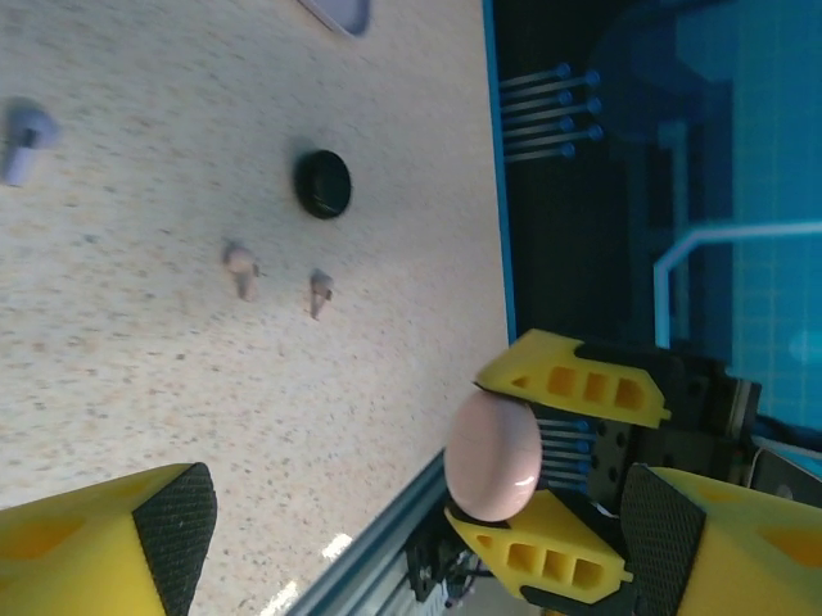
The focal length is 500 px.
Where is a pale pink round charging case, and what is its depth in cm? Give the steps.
Position in the image: (495, 445)
Endpoints: (476, 519), (509, 399)
Apparent size = √((509 − 476)² + (519 − 399)²) = 124 px
Real size ≈ 4.4 cm
Depth = focal length × real size / apparent size = 500 × 4.4 / 124 = 17.7 cm
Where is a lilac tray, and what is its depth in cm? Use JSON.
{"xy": [349, 22], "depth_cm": 39.7}
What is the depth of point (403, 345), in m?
0.477
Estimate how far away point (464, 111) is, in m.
0.616
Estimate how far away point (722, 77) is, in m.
0.623
